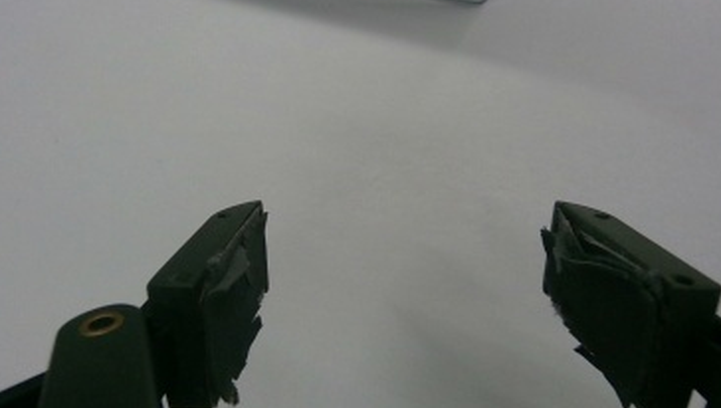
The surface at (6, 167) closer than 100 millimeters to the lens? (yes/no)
No
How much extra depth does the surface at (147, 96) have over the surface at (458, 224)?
52 millimeters
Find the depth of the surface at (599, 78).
204 millimeters
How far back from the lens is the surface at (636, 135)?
185 millimeters
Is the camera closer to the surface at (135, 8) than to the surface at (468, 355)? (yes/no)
No
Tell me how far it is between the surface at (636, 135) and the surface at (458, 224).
92 millimeters
